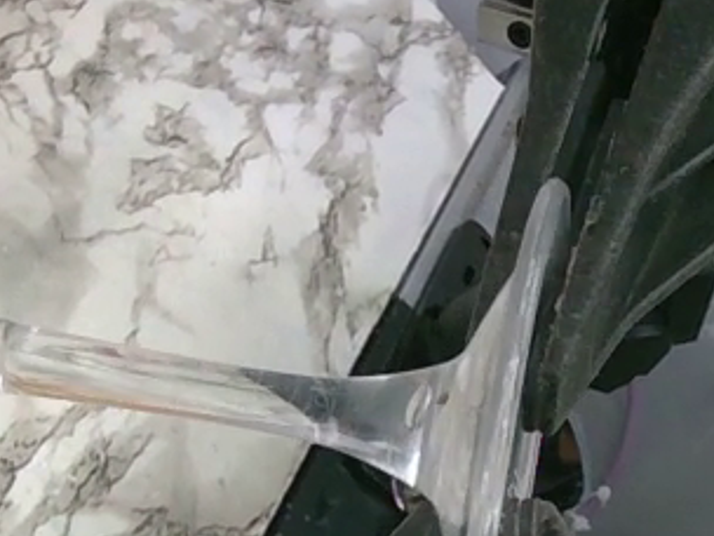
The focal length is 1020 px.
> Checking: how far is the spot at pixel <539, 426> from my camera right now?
~14.7 cm
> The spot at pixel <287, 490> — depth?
~39.9 cm
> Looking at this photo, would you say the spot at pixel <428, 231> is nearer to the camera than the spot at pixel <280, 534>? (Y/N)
N
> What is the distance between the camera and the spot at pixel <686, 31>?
~14.2 cm
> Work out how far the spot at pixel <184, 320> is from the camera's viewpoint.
~40.4 cm
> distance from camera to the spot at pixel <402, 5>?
~64.9 cm
